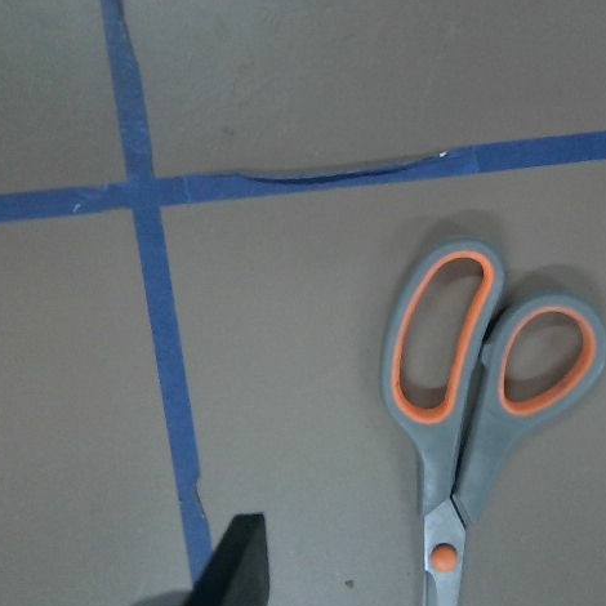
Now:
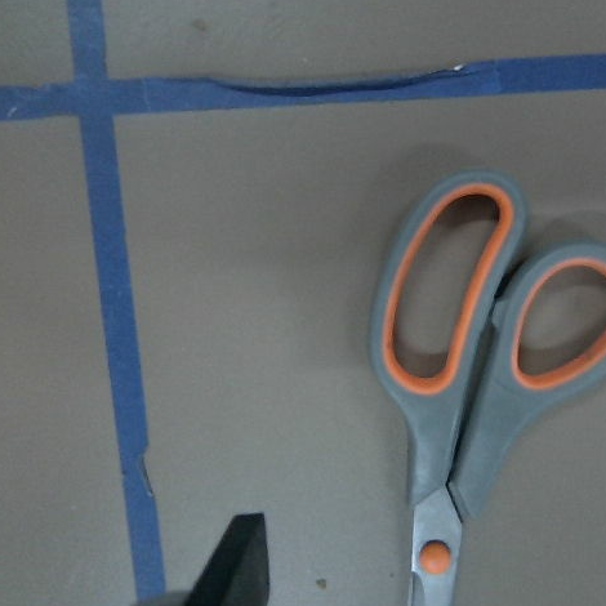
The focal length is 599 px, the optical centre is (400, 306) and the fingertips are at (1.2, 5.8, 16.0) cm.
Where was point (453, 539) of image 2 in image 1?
[458, 542]
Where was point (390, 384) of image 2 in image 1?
[399, 416]
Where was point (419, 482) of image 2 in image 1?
[427, 495]
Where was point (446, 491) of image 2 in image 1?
[451, 502]
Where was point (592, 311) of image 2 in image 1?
[564, 346]
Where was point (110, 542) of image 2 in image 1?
[170, 557]
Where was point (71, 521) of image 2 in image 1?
[138, 541]
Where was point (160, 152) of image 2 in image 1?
[200, 235]
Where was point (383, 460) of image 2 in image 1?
[397, 479]
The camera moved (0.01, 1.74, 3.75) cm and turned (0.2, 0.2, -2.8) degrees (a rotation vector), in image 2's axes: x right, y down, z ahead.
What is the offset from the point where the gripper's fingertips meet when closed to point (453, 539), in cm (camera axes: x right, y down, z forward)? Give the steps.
Same point in image 1: (458, 542)
Lens distortion: small
With the camera's turn undone = (458, 542) rotated by (-0.2, -0.2, 2.8) degrees = (444, 547)
Disparity in x = 444 - 453 = -9 px, too small to triangulate
Depth ≈ 19.2 cm
Right of the camera = (x - centre x) · depth / focal length = (453 - 400) · 19.2 / 599 = 1.7 cm
Down from the camera = (y - centre y) · depth / focal length = (539 - 306) · 19.2 / 599 = 7.5 cm
From the fingertips = (right, down, depth) - fingertips = (1.7, 7.5, 19.2) - (1.2, 5.8, 16.0) = (0.5, 1.7, 3.2) cm
Is that point where the fingertips would close? no
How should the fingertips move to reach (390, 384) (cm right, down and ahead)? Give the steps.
Same point in image 1: (399, 416)
Lens distortion: small
With the camera's turn undone = (399, 416) rotated by (-0.2, -0.2, 2.8) degrees = (391, 418)
Disparity in y = 418 - 384 = 34 px
Pixels from centre = 418 - 306 = 112 px
Depth = (focal length · move down - pixels from centre · move ahead) / disparity = (599 · 1.74 - 112 · 3.75) / 34 = (1042.26 - 420) / 34 = 622.26 / 34 = 18.3 cm
Right of the camera = (x - centre x) · depth / focal length = (390 - 400) · 18.3 / 599 = -0.3 cm
Down from the camera = (y - centre y) · depth / focal length = (384 - 306) · 18.3 / 599 = 2.4 cm
From the fingertips = (right, down, depth) - fingertips = (-0.3, 2.4, 18.3) - (1.2, 5.8, 16.0) = (-1.5, -3.4, 2.3) cm
Is that point where the fingertips would close? no
